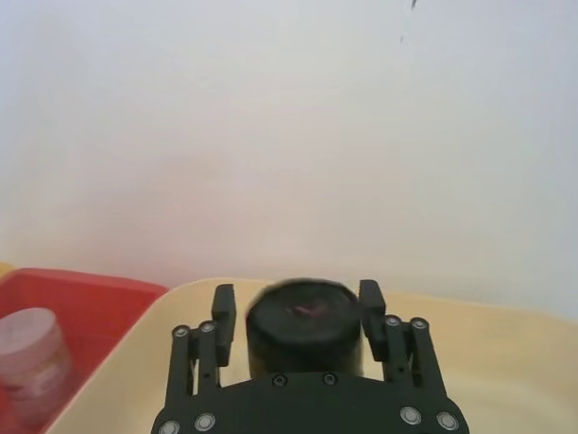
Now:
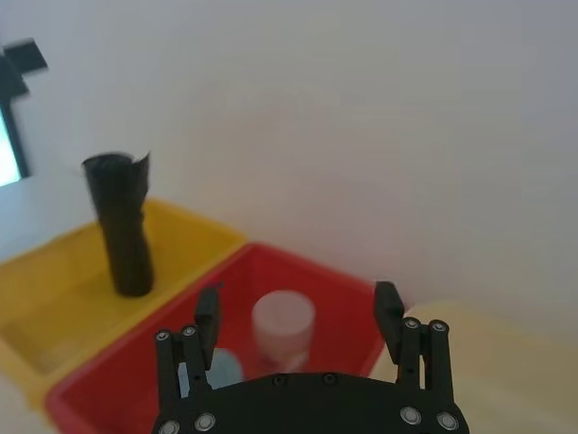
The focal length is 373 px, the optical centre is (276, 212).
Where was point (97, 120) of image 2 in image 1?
out of view
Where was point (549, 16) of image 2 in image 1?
out of view
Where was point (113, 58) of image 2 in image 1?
out of view
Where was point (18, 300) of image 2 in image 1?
out of view
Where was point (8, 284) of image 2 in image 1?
out of view
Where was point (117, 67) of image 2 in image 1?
out of view
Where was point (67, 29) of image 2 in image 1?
out of view
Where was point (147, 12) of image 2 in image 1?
out of view
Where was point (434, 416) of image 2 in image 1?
on the gripper
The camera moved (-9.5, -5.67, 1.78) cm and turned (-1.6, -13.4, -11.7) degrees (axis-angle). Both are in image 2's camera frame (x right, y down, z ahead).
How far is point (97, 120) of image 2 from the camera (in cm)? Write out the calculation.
Match in image 1: out of view, so can't triangulate
Depth ≈ 61.1 cm
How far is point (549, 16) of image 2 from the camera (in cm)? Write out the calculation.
Match in image 1: out of view, so can't triangulate
Depth ≈ 26.2 cm
